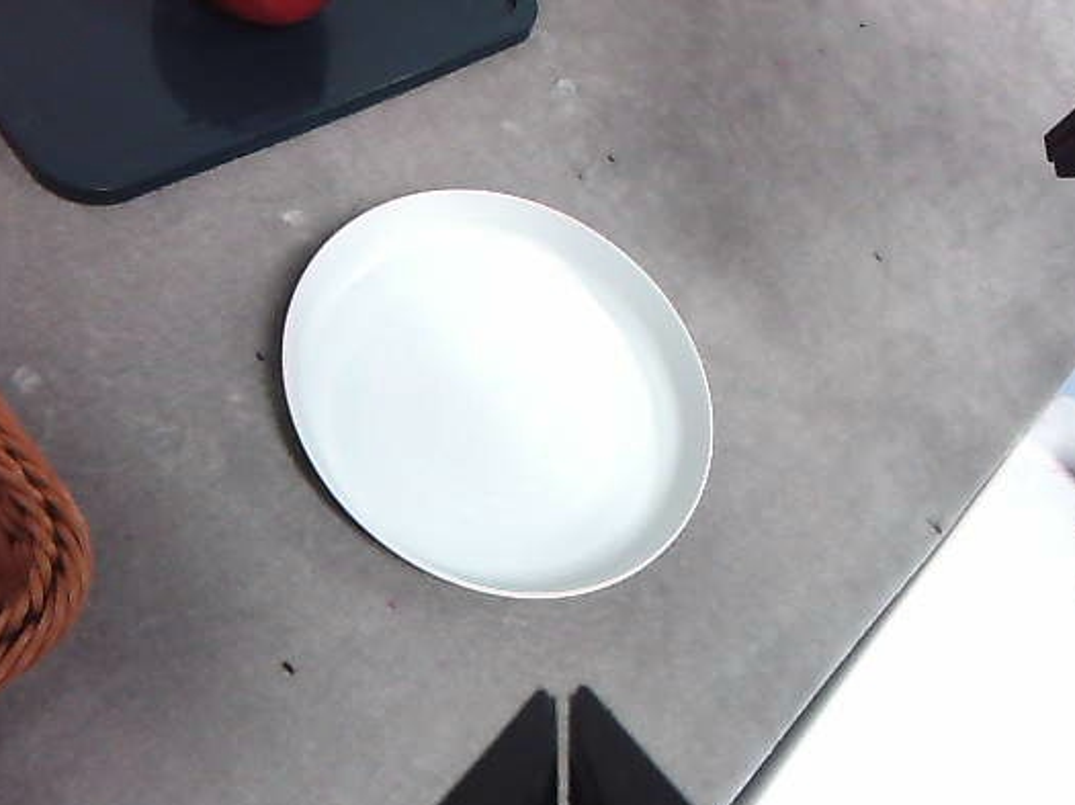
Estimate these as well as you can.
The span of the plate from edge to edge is 7 in.
